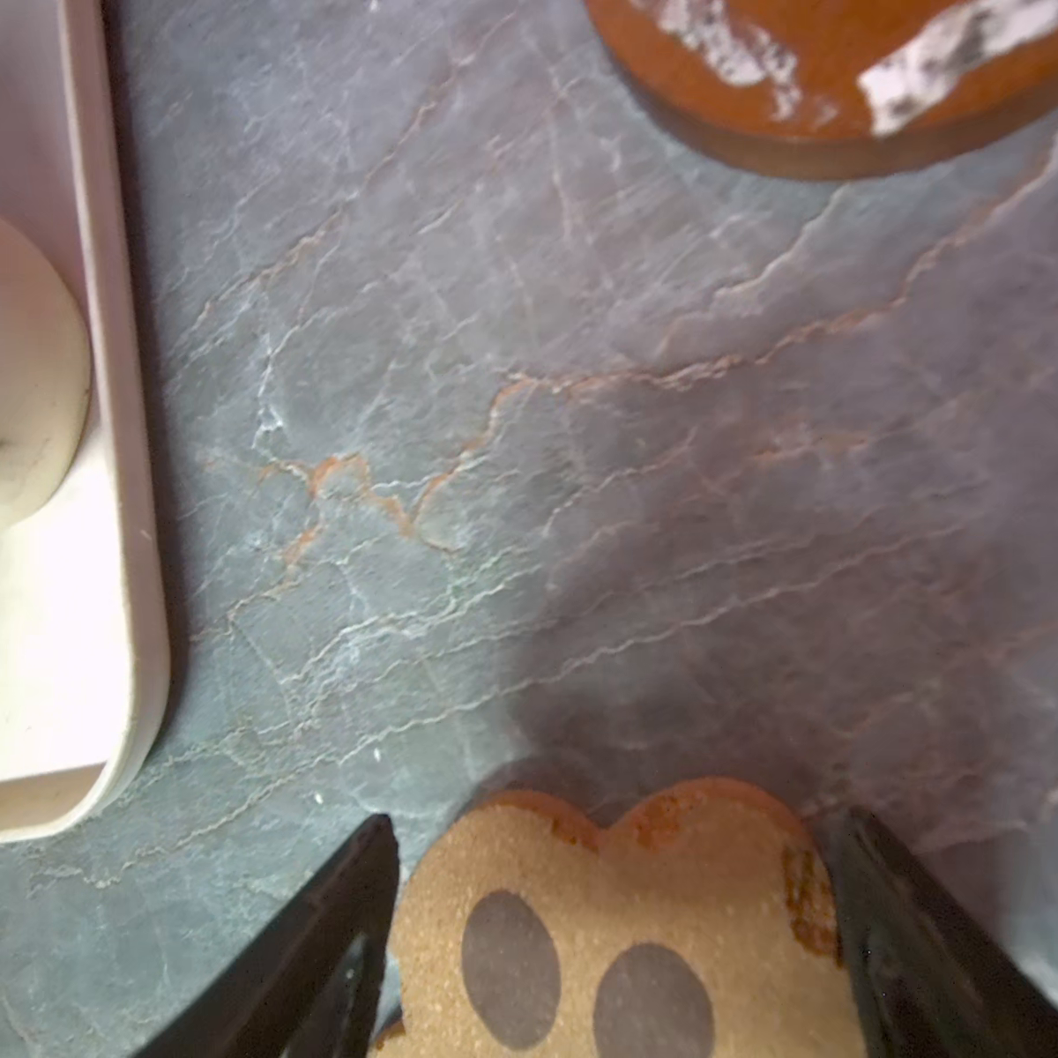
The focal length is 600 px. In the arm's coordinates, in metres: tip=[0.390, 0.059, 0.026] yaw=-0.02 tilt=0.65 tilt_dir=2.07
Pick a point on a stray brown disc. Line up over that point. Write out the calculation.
Stray brown disc: pixel (831, 90)
Going straight down, the gripper lands at: (617, 830)
Error right in the image: about 0.039 m
Error up in the image: about 0.112 m
Image right, in the arm's axes = (cos(yaw), sin(yaw)) = (cos(-0.02), sin(-0.02)) = (1.000, -0.020)
Image up, in the arm's axes = (-sin(yaw), cos(yaw)) = (0.020, 1.000)
Move = error right * image right + error up * image up = 0.039 * (1.000, -0.020) + 0.112 * (0.020, 1.000) = (0.041, 0.111) m
Goal = tip + move = (0.390, 0.059) + (0.041, 0.111) = (0.431, 0.170) m
Length of the move = sqrt(0.041^2 + 0.111^2) = 0.118 m
Lined up before the move (within 0.02 m)? 0.118 >= 0.02, so no
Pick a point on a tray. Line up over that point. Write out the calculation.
Tray: pixel (32, 714)
Going straight down, the gripper lands at: (617, 830)
Error right in the image: about -0.161 m
Error up in the image: about 0.008 m
Image right, in the arm's axes = (cos(yaw), sin(yaw)) = (cos(-0.02), sin(-0.02)) = (1.000, -0.020)
Image up, in the arm's axes = (-sin(yaw), cos(yaw)) = (0.020, 1.000)
Move = error right * image right + error up * image up = -0.161 * (1.000, -0.020) + 0.008 * (0.020, 1.000) = (-0.161, 0.011) m
Goal = tip + move = (0.390, 0.059) + (-0.161, 0.011) = (0.229, 0.070) m
Length of the move = sqrt((-0.161)^2 + 0.011^2) = 0.161 m
Lined up before the move (within 0.02 m)? 0.161 >= 0.02, so no
